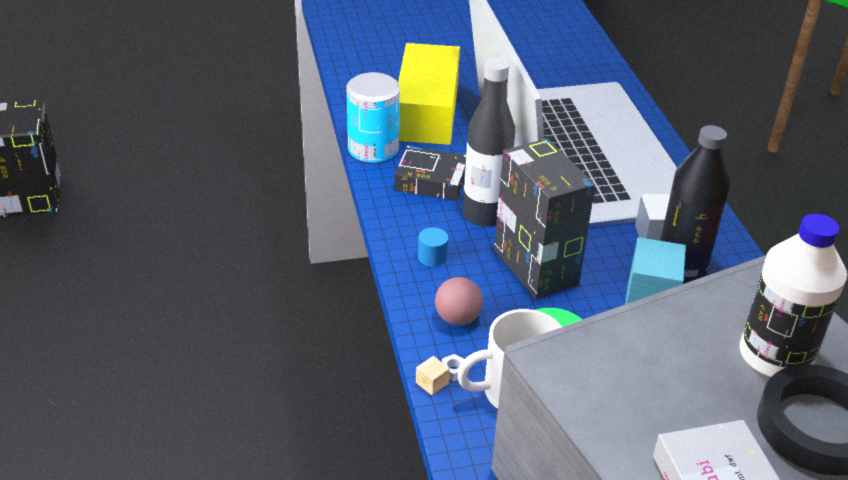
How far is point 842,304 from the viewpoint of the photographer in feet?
7.353

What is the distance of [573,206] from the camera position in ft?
3.985

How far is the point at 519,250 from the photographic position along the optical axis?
4.238 feet

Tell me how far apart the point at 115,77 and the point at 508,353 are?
2.187 m

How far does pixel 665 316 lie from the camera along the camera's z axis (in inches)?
40.04

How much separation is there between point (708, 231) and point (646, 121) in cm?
38.3

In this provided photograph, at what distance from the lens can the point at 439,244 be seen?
1312mm

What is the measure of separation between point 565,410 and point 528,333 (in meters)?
0.253

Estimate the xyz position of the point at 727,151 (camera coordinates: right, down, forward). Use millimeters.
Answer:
(776, -226, 2677)

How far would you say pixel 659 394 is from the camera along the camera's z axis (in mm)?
938

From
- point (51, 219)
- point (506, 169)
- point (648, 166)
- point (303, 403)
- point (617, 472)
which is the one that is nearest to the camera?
point (617, 472)

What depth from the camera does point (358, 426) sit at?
194.7 centimetres

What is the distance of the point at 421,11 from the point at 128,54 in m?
1.395

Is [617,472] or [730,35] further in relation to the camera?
[730,35]

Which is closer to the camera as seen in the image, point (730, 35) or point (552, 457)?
point (552, 457)

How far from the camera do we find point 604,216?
140.0cm

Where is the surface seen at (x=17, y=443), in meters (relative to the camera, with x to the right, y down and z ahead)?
(-0.736, 0.368, 1.895)
